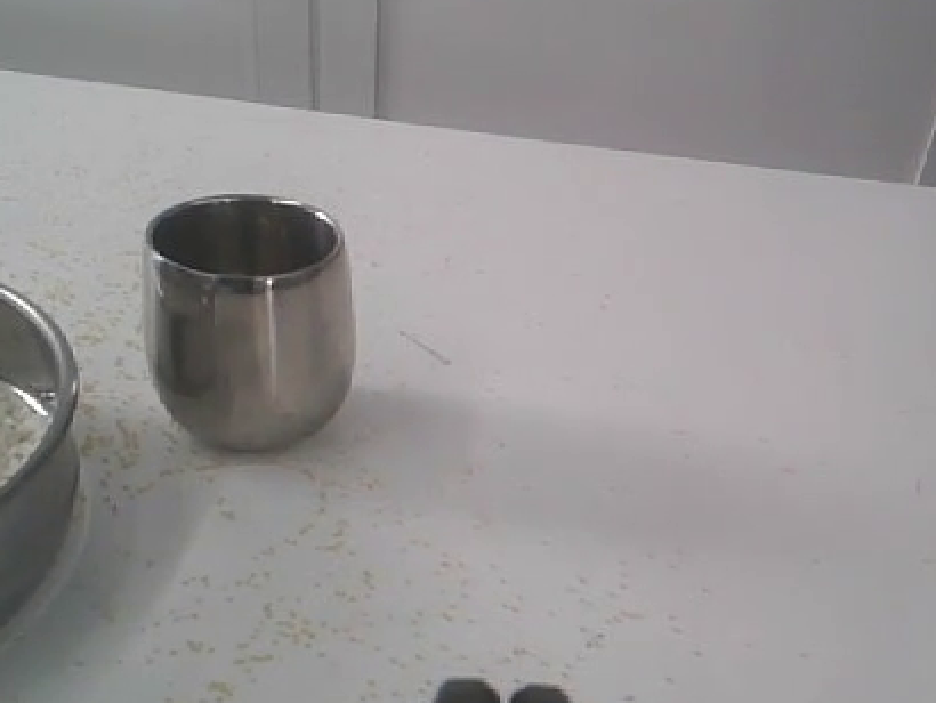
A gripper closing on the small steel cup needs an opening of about 69 mm.
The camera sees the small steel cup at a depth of 368 mm.
